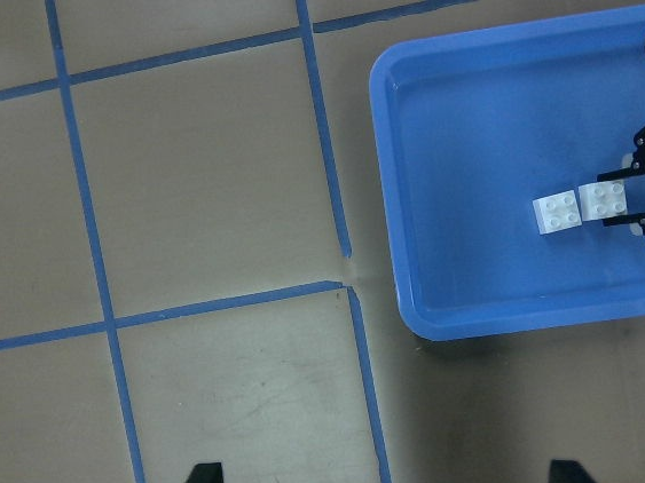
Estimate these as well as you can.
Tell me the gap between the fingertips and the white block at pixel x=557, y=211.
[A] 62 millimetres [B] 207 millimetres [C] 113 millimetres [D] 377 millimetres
[D]
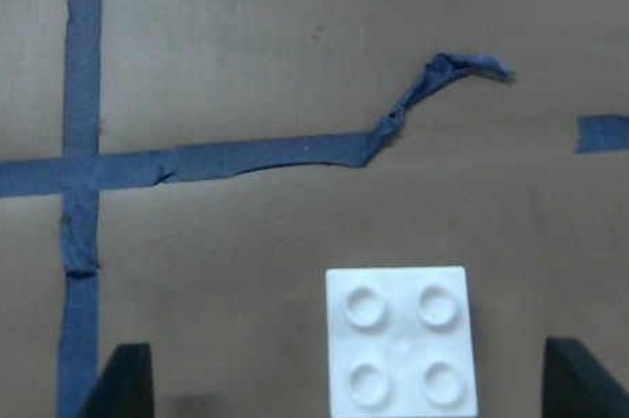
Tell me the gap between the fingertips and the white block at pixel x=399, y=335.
22 millimetres
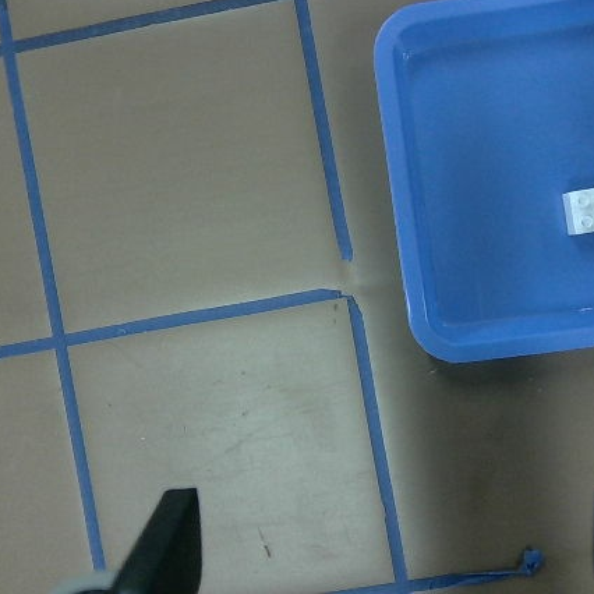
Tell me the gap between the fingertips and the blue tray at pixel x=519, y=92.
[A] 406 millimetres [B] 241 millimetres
[A]
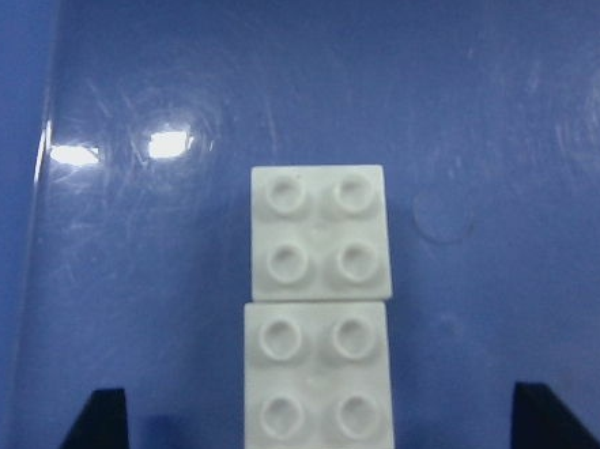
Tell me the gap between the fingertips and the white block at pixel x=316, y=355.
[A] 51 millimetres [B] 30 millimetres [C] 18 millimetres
[B]
